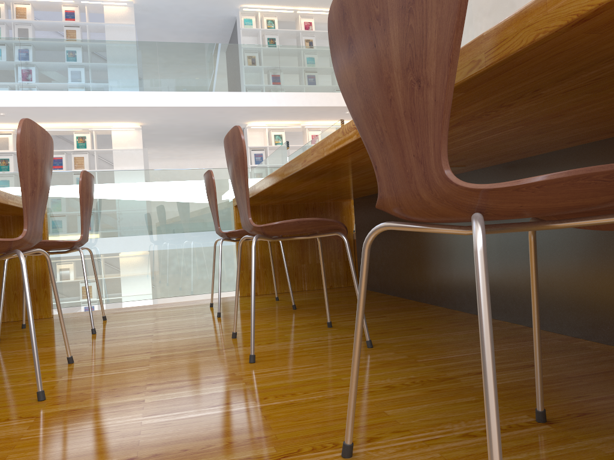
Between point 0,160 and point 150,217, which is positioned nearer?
point 150,217

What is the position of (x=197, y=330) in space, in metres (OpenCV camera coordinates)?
(-0.44, 0.40, 2.13)

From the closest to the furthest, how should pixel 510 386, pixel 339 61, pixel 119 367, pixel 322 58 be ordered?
pixel 339 61 → pixel 510 386 → pixel 119 367 → pixel 322 58

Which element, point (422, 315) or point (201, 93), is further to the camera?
point (201, 93)

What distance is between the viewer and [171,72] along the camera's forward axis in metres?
7.82

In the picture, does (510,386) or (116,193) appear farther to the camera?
(116,193)

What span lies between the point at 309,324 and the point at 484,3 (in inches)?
344

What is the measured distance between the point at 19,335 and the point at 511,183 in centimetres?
235

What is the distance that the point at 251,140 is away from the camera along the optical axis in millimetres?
9510

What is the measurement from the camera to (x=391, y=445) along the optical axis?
87cm

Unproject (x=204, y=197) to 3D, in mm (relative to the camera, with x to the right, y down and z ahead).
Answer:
(-629, -200, 3254)

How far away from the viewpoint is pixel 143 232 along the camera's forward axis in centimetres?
313

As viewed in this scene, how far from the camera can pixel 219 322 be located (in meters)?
2.30

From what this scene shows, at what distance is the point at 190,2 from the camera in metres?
8.84

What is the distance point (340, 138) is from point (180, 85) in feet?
23.4

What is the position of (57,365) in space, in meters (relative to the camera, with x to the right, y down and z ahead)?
(-0.77, 0.42, 1.65)

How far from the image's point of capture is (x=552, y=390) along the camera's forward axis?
43.2 inches

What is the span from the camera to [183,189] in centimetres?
321

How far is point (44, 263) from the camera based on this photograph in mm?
2830

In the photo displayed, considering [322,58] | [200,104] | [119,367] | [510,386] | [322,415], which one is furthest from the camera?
[322,58]

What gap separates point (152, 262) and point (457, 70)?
2663mm

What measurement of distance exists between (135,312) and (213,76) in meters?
5.83

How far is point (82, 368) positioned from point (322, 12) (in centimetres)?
904
